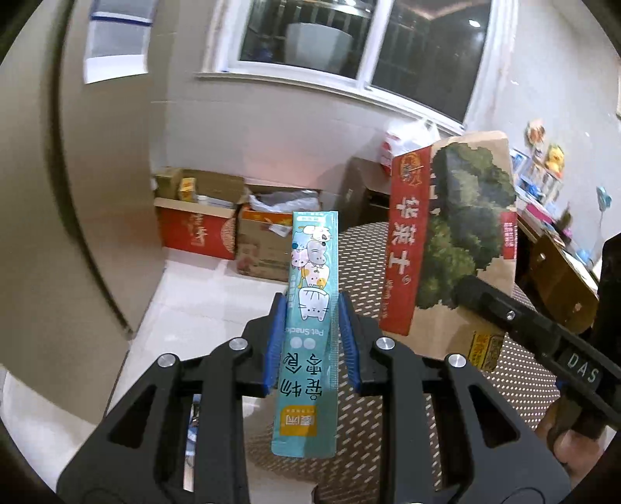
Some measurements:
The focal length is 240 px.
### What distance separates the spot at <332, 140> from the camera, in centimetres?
109.5 cm from the camera.

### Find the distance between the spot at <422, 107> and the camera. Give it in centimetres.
That's 105.2 cm.

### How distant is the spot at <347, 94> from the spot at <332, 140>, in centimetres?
About 24.6 cm.

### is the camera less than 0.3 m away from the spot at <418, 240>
Yes

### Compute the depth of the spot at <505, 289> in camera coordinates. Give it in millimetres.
Its depth is about 101 mm.

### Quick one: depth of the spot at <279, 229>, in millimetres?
The camera is 1035 mm from the spot at <279, 229>.

